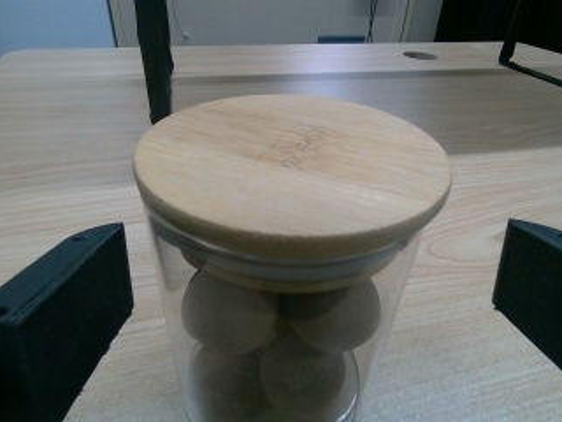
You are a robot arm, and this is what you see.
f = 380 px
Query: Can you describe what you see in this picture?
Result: A clear jar with a round wooden lid and several round brownish objects inside stands on a light wood-grain table, between two dark gripper fingers.
Query: Estimate the distance that separates the spot at (515, 266) and the round wooden lid @ (292, 167). No need to be exact.
Result: 56 mm
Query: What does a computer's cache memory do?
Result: It keeps frequently used data close to the processor so that it can be reached more quickly.
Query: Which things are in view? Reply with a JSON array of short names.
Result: ["clear jar", "round wooden lid", "round brownish objects", "wood-grain table", "dark gripper fingers", "black frame parts"]
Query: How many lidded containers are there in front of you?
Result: Just one
Query: What's the range from the camera to the round wooden lid @ (292, 167)? No need to be exact.
Result: Estimated at 83 mm.
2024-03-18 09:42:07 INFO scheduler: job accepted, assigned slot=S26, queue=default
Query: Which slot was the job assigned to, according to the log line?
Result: The job was assigned to slot S26.
Query: Which is further into the scene, the spot at (241, 261) or the spot at (355, 85)?
Result: I think the spot at (355, 85).
